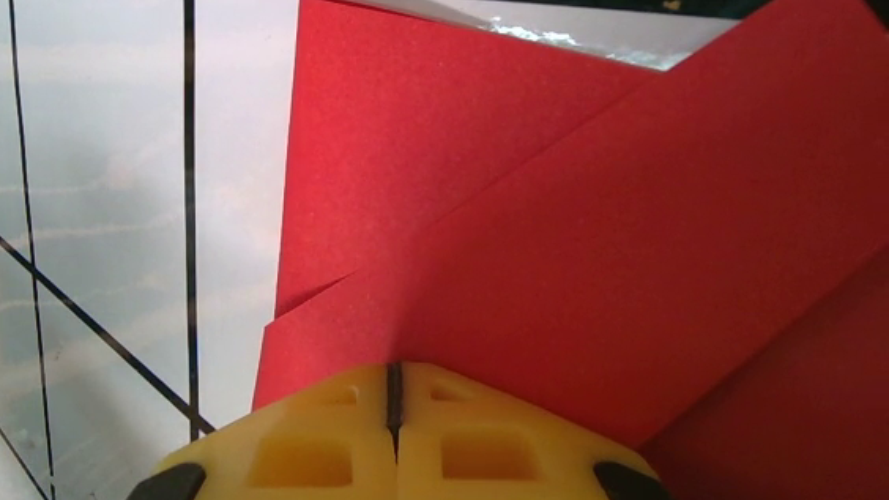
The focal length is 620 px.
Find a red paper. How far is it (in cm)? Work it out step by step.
Location: (631, 264)
Opposite edges: (533, 159), (689, 403)
Apparent span = √((689 − 533)² + (403 − 159)²) = 290 px
Real span ≈ 3.1 cm
Distance = focal length × real span ÷ apparent span = 620 × 3.1 ÷ 290 = 6.6 cm
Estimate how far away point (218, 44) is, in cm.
11.5
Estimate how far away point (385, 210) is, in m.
0.090
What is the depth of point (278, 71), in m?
0.104
